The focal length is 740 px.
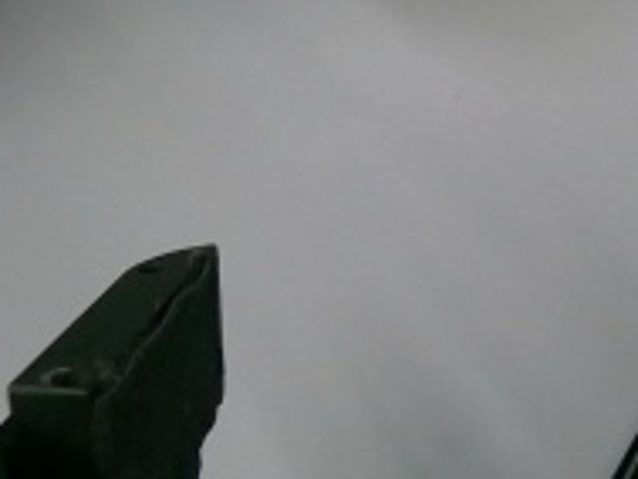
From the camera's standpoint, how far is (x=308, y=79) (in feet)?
0.89

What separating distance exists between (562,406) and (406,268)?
2.34 inches

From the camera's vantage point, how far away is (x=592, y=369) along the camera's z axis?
0.18 meters

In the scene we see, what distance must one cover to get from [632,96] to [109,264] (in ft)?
0.58

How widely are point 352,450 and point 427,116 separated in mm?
117

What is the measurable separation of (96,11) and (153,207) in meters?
0.12

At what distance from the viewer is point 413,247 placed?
216 mm

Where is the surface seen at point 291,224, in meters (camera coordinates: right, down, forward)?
(-0.008, -0.005, 0.231)

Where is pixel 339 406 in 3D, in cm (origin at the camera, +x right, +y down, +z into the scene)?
(0.6, 4.4, 19.2)

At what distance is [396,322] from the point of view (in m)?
0.20

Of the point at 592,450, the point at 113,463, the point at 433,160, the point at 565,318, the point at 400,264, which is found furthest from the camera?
the point at 433,160

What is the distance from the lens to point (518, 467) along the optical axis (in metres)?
0.17

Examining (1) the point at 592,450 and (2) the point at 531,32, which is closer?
(1) the point at 592,450

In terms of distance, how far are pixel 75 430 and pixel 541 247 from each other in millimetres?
163

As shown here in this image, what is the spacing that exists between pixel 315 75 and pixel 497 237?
0.10m

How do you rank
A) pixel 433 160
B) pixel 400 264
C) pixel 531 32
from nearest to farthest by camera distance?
pixel 400 264 → pixel 433 160 → pixel 531 32

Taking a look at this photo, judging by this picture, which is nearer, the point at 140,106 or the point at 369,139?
the point at 369,139

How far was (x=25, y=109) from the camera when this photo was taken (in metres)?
0.29

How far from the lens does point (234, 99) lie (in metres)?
0.27

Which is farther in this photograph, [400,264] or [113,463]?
[400,264]

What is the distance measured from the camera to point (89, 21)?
1.048 feet

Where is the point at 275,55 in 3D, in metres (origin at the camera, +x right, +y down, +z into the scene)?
(-0.016, -0.070, 0.283)

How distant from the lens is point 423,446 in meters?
0.18
